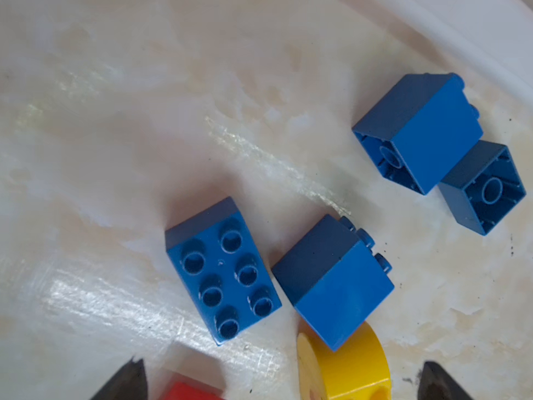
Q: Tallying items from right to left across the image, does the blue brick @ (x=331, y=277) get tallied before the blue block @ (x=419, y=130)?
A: no
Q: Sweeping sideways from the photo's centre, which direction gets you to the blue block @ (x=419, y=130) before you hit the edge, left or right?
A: right
